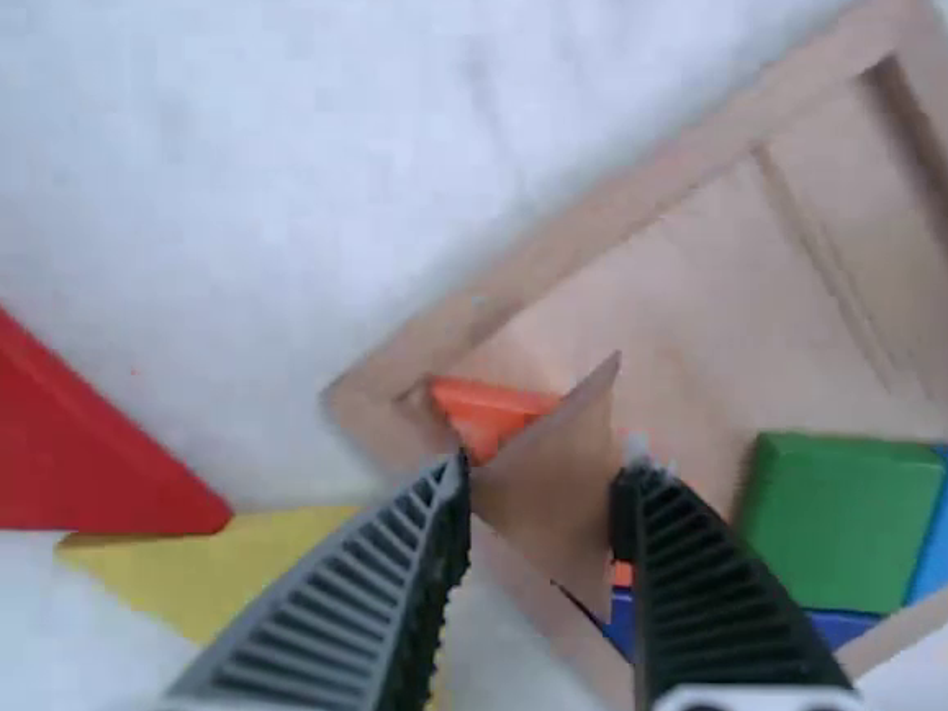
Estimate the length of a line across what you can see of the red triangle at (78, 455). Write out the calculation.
Physical span ≈ 3.2 cm
Opposite edges: (16, 529), (117, 410)
Span in the image = √((117 - 16)² + (529 - 410)²) = 156 px
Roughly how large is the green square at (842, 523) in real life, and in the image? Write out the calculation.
Physical span ≈ 3.7 cm
Opposite edges: (741, 513), (923, 532)
Span in the image = √((923 - 741)² + (532 - 513)²) = 183 px
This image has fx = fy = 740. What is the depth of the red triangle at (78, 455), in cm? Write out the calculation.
Distance from the camera = focal length · physical span / span in the image = 740 · 3.2 / 156 = 15.2 cm
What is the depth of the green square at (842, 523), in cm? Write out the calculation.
Distance from the camera = focal length · physical span / span in the image = 740 · 3.7 / 183 = 15.0 cm
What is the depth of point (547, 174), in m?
0.14
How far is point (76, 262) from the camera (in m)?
0.14
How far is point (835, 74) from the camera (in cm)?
12.9
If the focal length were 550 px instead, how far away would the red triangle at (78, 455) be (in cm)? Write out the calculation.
Distance from the camera = focal length · physical span / span in the image = 550 · 3.2 / 156 = 11.3 cm
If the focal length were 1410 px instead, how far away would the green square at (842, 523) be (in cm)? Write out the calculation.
Distance from the camera = focal length · physical span / span in the image = 1410 · 3.7 / 183 = 28.5 cm
